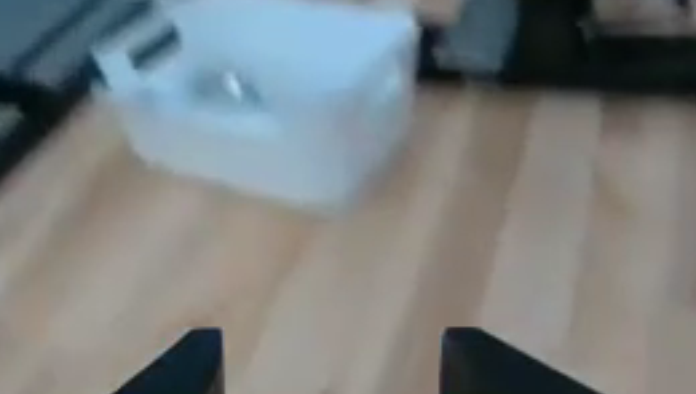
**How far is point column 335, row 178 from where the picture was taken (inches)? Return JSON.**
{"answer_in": 21.6}

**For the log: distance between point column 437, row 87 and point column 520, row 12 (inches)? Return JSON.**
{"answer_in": 3.2}

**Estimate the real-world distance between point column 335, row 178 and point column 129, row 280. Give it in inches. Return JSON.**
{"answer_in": 5.6}

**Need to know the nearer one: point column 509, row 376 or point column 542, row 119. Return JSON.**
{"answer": "point column 509, row 376"}

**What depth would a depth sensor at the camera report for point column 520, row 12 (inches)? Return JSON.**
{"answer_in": 25.6}

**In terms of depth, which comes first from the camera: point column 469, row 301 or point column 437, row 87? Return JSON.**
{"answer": "point column 469, row 301"}

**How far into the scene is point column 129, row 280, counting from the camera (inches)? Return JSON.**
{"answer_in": 20.5}

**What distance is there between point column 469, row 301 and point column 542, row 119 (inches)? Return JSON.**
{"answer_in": 7.7}

